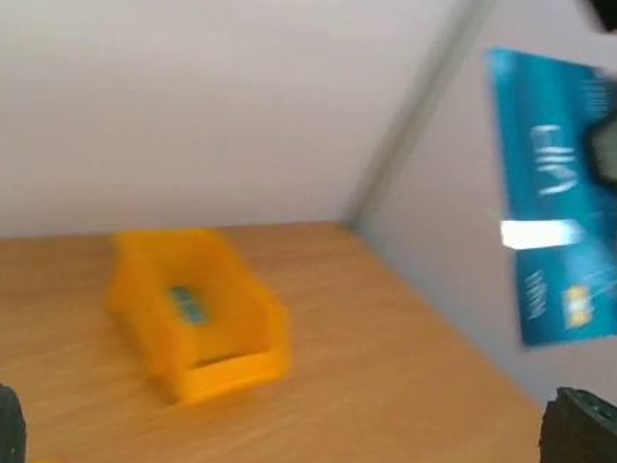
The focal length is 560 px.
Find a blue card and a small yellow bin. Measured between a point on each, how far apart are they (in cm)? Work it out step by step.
Blue card: at (563, 220), depth ≈ 16.4 cm
Small yellow bin: at (205, 325), depth ≈ 60.4 cm
Difference across the image ≈ 19.8 cm
Depth difference = 60.4 − 16.4 = 44.0 cm
Distance = √(difference across the image² + depth difference²) = √(19.8² + 44.0²) = 48.2 cm
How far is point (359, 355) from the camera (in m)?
0.677
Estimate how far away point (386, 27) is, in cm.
76.3
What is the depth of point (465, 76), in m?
0.847
